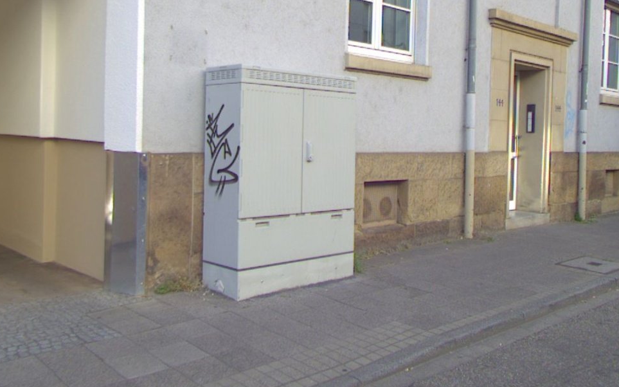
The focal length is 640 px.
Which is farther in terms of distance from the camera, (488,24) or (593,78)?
(593,78)

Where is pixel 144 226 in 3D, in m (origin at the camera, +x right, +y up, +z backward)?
(-1.33, -0.25, -5.14)

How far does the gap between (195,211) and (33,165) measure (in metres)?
2.14

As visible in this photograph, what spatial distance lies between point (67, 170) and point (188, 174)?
5.10 ft

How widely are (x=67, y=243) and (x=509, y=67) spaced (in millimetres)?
6313

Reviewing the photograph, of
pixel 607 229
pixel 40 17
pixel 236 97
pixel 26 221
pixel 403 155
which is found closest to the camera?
pixel 236 97

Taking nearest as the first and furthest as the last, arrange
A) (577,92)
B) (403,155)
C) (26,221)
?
(26,221) < (403,155) < (577,92)

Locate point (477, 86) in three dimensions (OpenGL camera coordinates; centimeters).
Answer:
(221, 136, -839)

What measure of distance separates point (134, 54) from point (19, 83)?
215 centimetres

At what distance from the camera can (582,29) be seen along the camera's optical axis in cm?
1068

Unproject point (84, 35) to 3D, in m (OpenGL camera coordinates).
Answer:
(-2.03, 1.37, -5.64)

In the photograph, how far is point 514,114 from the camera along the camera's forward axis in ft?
34.3

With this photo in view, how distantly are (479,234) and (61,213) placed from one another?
528 cm

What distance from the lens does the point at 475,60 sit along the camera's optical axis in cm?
817

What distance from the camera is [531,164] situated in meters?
10.3

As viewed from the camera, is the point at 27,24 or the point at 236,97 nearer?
the point at 236,97

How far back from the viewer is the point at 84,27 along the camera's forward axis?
564 centimetres

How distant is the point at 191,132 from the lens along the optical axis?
542cm

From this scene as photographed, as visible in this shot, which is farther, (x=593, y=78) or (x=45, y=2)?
(x=593, y=78)

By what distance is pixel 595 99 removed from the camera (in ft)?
36.8

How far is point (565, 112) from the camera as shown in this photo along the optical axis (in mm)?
10350

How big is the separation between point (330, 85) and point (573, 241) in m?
4.48

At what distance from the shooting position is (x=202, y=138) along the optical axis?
18.0 feet
